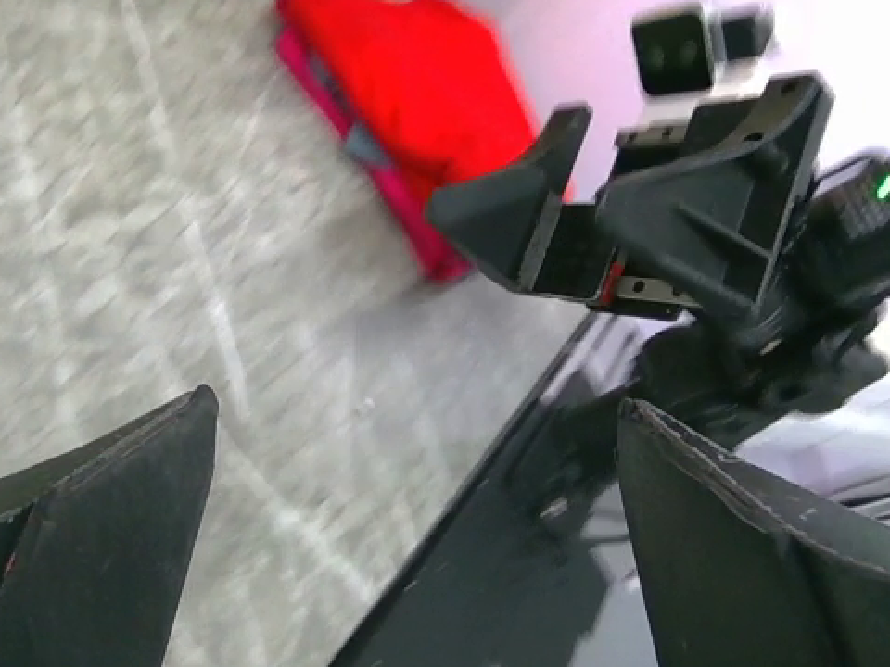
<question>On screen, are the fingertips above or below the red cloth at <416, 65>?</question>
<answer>below</answer>
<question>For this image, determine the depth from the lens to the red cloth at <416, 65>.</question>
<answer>20.5 inches</answer>
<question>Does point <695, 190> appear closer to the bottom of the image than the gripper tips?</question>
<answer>no</answer>
